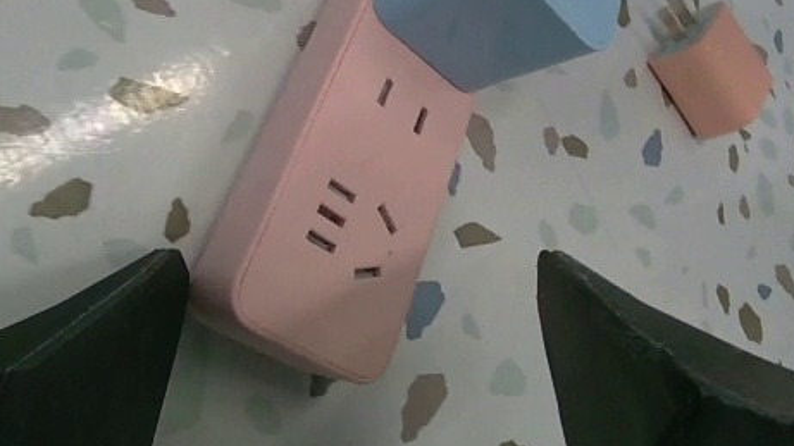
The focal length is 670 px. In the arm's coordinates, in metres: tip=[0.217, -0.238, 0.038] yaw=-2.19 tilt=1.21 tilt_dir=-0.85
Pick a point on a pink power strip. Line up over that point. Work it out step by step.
Pink power strip: pixel (307, 272)
Spot straight below the gripper: (353, 266)
Gap right in the image ≈ -0.011 m
Gap up in the image ≈ -0.003 m
Image right, in the arm's axes = (cos(yaw), sin(yaw)) = (cos(-2.19), sin(-2.19)) = (-0.580, -0.814)
Image up, in the arm's axes = (-sin(yaw), cos(yaw)) = (0.814, -0.580)
Move = gap right × image right + gap up × image up = -0.011 × (-0.580, -0.814) + (-0.003) × (0.814, -0.580) = (0.004, 0.011) m
Target = tip + move = (0.217, -0.238) + (0.004, 0.011) = (0.221, -0.227) m
Distance to move = √(0.004² + 0.011²) = 0.012 m
Lined up already (within 0.02 m)? 0.012 < 0.02, so yes
